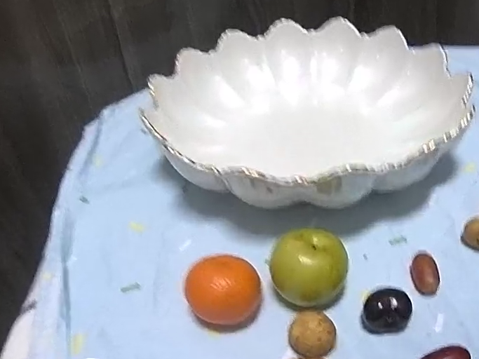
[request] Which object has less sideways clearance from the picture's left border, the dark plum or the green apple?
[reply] The green apple
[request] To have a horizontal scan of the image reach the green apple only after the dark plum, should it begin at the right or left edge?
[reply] Right
